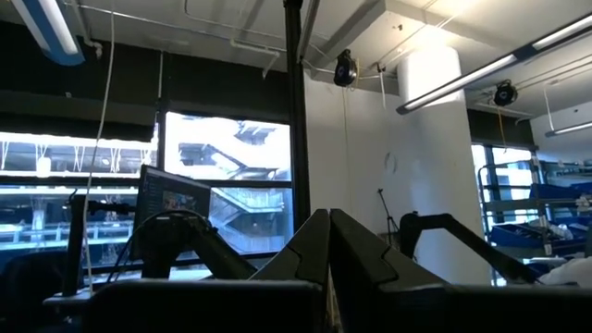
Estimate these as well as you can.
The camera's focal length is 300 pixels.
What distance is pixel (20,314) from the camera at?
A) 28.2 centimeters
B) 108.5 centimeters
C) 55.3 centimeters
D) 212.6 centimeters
D
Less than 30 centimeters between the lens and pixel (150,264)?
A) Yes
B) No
B
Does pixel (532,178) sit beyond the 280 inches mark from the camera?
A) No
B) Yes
A
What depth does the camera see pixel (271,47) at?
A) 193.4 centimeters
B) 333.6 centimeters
B
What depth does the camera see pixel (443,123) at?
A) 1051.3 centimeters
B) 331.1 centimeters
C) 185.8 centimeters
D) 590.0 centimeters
B
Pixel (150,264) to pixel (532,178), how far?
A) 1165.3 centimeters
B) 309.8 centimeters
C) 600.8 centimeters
C
